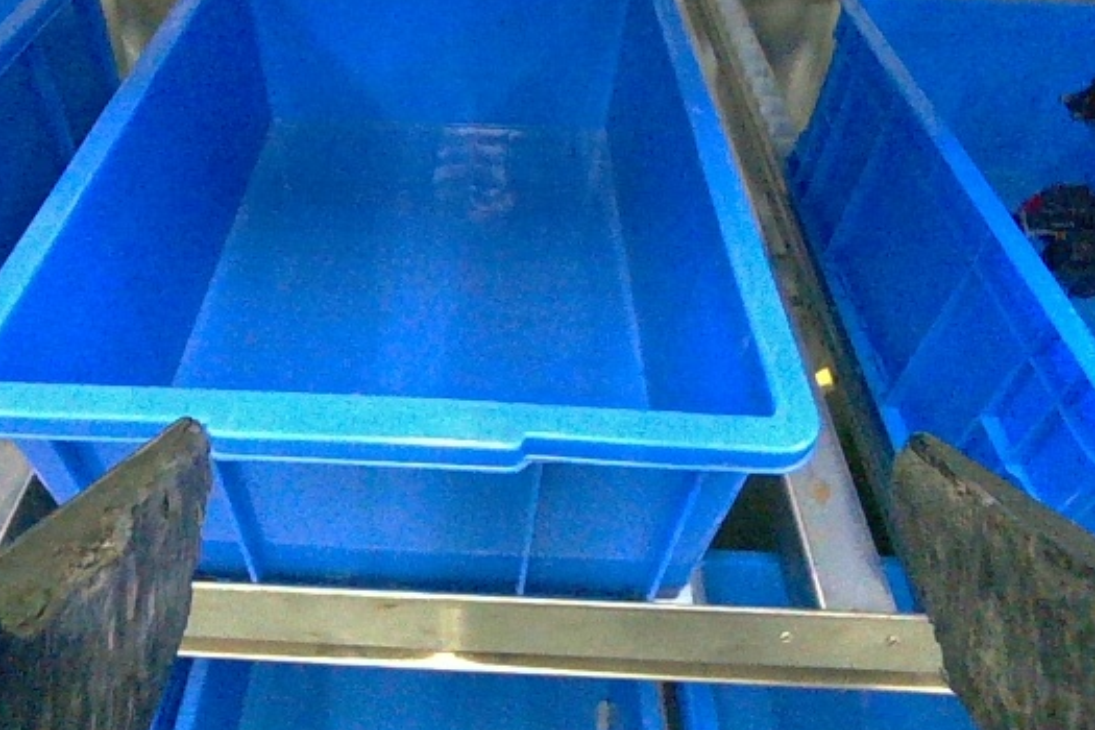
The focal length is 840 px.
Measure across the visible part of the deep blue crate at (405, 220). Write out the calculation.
Physical span ≈ 35.4 cm
Edge pixels: (15, 252), (770, 277)
Apparent span = √((770 - 15)² + (277 - 252)²) = 755 px
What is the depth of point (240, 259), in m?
0.633
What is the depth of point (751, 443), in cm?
31.3
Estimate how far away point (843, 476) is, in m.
0.460
